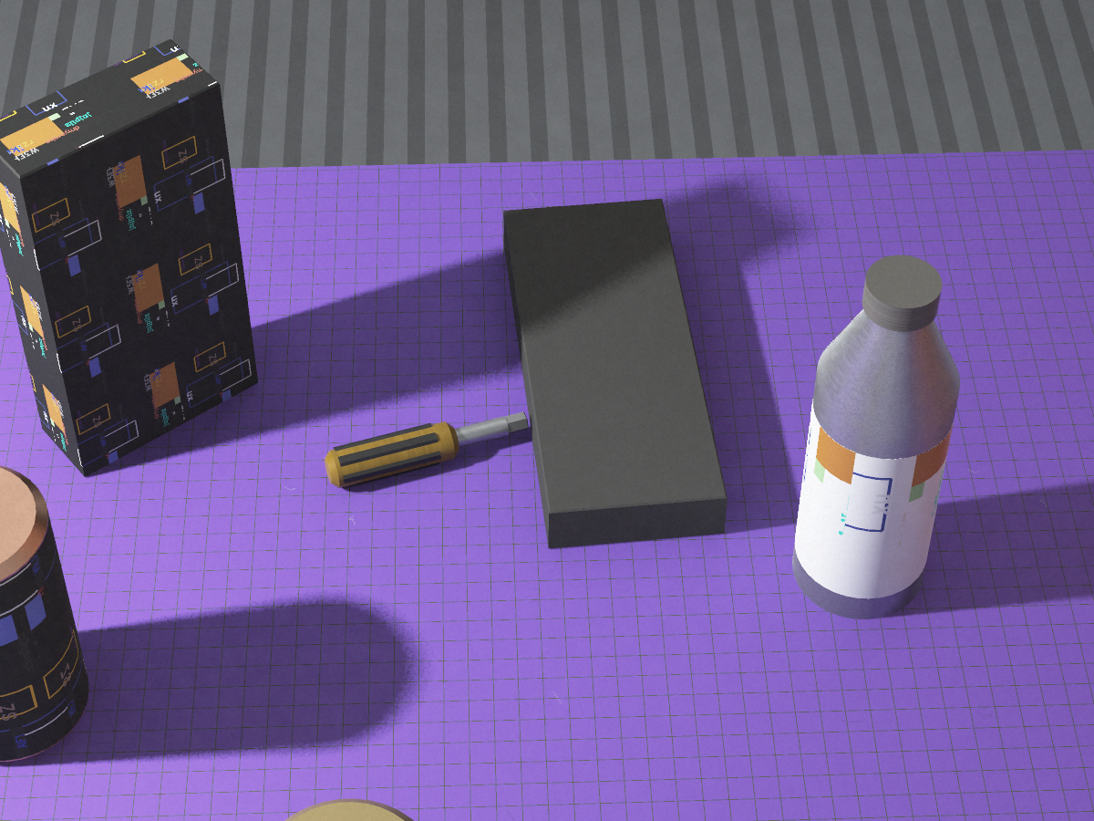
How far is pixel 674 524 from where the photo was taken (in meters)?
1.052

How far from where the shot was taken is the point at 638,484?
3.436 ft

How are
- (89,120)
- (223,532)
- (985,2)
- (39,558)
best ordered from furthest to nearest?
(985,2)
(223,532)
(89,120)
(39,558)

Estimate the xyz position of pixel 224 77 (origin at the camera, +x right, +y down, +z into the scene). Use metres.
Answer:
(-0.368, -0.380, 2.665)

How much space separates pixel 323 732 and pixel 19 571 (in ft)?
0.522

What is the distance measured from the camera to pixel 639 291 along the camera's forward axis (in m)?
1.131

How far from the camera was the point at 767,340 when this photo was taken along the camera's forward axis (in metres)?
1.145

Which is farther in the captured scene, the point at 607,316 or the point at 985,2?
the point at 985,2

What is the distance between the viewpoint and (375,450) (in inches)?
42.14

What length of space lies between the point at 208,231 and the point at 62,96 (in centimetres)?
9.4

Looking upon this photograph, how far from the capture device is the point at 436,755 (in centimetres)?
98.0

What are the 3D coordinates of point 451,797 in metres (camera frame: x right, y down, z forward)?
(-0.039, 0.160, 0.966)

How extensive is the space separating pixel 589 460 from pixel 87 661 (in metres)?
0.239

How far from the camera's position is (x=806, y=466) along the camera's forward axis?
99.5 centimetres

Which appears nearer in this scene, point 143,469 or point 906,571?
point 906,571

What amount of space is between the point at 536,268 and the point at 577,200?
8.5 cm

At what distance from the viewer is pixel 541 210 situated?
1.169m
